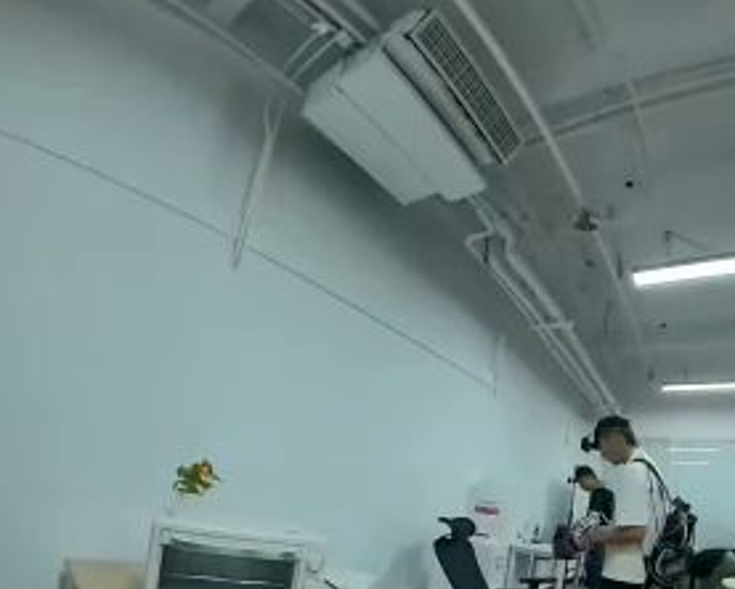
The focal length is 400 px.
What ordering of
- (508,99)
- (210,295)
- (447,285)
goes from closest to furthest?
(210,295) → (508,99) → (447,285)

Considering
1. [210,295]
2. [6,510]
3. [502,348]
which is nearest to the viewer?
[6,510]

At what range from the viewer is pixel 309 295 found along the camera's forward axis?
2042 millimetres

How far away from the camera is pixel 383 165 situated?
2257 mm

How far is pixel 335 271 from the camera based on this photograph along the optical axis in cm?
222.3

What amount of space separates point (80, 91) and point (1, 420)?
1.31m

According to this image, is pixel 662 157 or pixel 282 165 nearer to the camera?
pixel 282 165

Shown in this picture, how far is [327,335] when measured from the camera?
6.815 ft

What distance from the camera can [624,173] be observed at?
2.87m

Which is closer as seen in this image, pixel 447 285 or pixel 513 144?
pixel 513 144

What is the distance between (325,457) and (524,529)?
2843mm

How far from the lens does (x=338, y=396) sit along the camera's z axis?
2.03m

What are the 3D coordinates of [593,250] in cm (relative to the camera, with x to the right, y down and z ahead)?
(219.2, -51.2, 381.6)

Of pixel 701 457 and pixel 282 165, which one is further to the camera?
pixel 701 457

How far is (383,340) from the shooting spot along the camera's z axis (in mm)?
2396

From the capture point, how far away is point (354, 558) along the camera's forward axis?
1.83 metres

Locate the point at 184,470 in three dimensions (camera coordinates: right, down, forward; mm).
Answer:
(-428, 392, 801)

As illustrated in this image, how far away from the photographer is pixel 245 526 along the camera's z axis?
82.7cm

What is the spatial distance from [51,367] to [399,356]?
1.86 m

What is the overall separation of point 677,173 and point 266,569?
3.54m

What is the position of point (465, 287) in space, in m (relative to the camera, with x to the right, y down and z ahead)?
(0.789, -0.067, 3.279)

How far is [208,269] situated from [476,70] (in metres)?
1.50

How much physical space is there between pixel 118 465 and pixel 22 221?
0.94m
